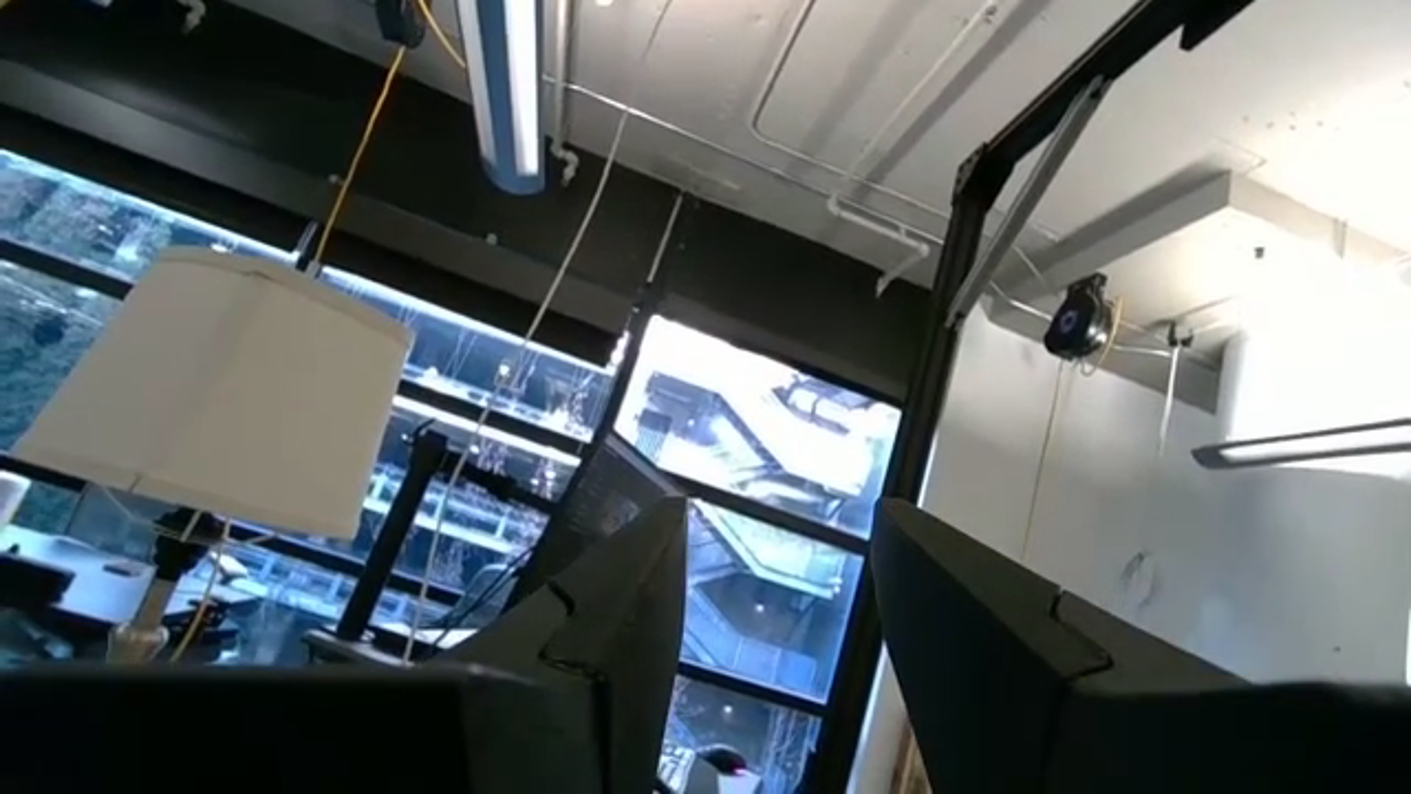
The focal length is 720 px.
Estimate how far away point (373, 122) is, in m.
3.424
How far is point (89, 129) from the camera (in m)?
3.170
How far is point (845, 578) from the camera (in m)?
3.788
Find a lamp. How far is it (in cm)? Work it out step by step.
Location: (210, 398)
Opposite edges: (80, 362), (311, 532)
Apparent span = √((311 − 80)² + (532 − 362)²) = 287 px
Real span ≈ 21.8 cm
Distance = focal length × real span ÷ apparent span = 720 × 21.8 ÷ 287 = 54.7 cm
